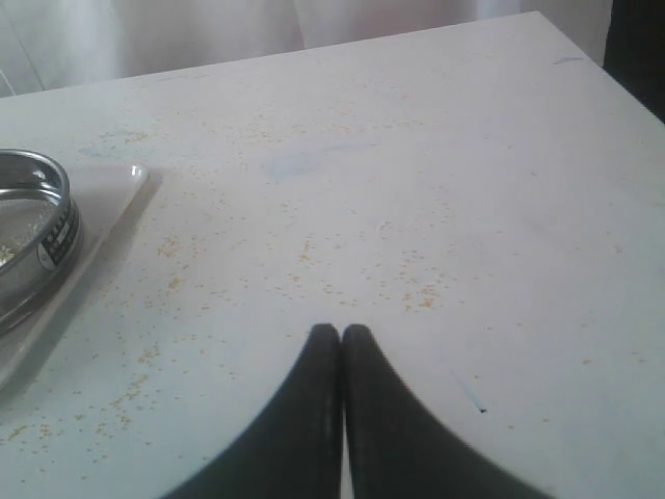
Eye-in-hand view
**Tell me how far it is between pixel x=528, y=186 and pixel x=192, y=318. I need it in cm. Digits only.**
26.3

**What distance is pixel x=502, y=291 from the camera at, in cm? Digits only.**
31.6

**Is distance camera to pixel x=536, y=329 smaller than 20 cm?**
no

